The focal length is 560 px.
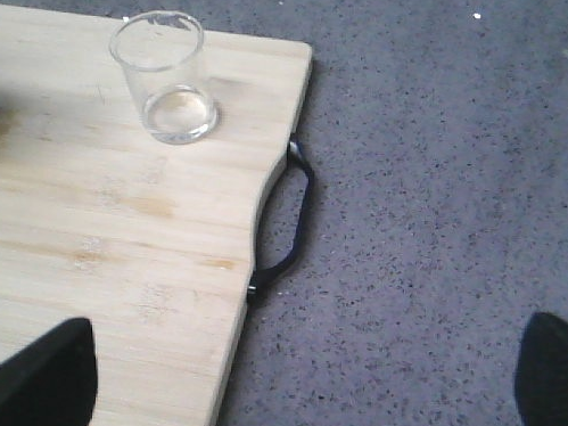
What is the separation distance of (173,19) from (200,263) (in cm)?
13.8

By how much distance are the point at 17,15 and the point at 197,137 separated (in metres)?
0.179

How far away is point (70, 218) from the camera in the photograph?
0.305 metres

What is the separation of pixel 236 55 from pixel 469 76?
0.536 feet

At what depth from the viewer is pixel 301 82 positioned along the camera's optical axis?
361 mm

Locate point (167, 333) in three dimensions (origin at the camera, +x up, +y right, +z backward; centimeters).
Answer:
(-5.6, -5.4, -26.5)

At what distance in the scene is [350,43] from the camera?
41.0 cm

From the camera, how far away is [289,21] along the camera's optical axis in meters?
0.427

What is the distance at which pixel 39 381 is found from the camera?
9.3cm

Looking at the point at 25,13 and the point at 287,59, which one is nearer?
the point at 287,59

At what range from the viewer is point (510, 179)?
0.332m

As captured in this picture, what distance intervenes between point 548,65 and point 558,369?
357 millimetres

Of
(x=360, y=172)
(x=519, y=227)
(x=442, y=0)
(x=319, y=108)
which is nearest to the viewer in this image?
(x=519, y=227)

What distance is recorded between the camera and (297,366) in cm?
27.1

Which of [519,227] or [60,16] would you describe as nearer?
[519,227]

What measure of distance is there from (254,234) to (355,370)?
3.46 inches

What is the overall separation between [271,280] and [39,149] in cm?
16.0

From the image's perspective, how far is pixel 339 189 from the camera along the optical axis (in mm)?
332

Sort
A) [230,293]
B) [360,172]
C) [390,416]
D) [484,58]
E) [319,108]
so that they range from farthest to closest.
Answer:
[484,58], [319,108], [360,172], [230,293], [390,416]

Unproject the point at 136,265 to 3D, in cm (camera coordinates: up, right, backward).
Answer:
(-2.7, -7.4, -28.7)

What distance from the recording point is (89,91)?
363 mm

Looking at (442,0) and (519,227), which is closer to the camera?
(519,227)

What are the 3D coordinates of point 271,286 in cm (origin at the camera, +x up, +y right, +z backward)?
(-3.9, -0.7, -29.6)
